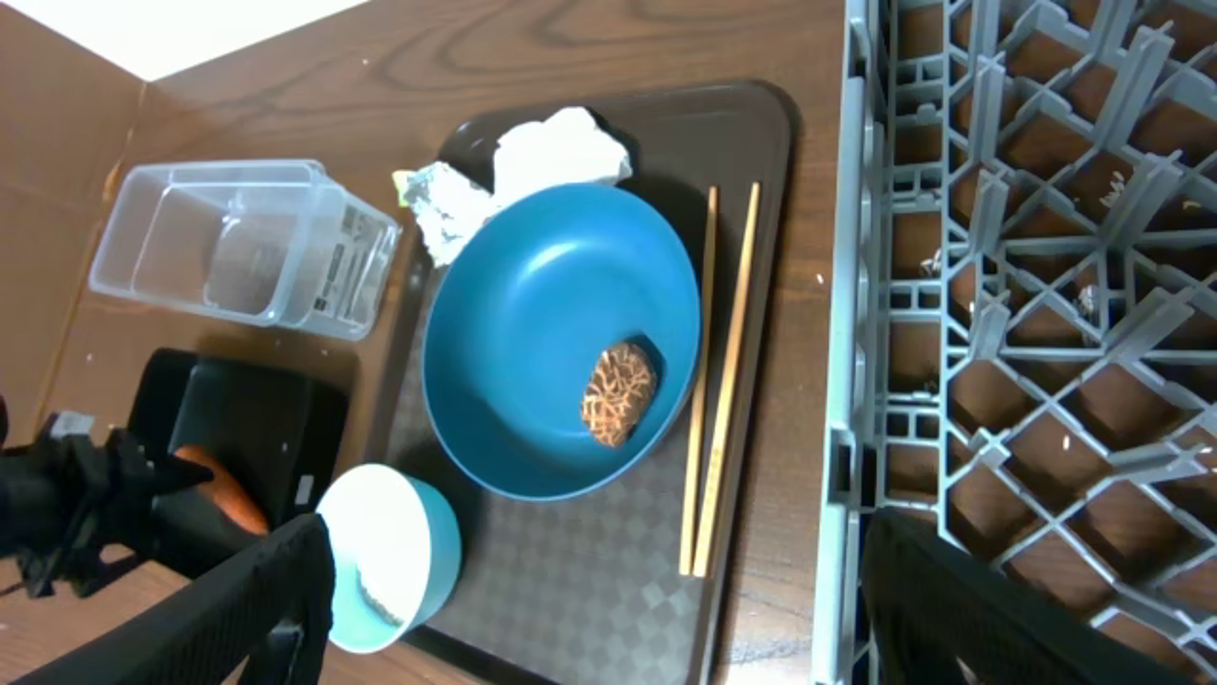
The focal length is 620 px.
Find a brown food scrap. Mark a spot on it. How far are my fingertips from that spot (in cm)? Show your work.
Where the fingertips would meet: pixel (601, 566), depth ≈ 9.5 cm
Brown food scrap: pixel (618, 392), depth ≈ 37.8 cm
Forward = object depth - fingertip depth = 37.8 - 9.5 = 28.3 cm
Right of the fingertips ≈ 1.0 cm
Down from the fingertips ≈ -0.2 cm
Distance = √(forward² + right² + down²) = √(28.3² + 1.0² + (-0.2)²) = 28.3 cm
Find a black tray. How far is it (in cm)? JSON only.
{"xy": [573, 609], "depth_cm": 38.6}
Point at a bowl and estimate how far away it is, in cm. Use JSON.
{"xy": [567, 282], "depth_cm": 44.3}
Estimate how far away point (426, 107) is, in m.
0.578
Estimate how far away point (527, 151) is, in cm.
47.3
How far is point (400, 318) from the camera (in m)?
0.520
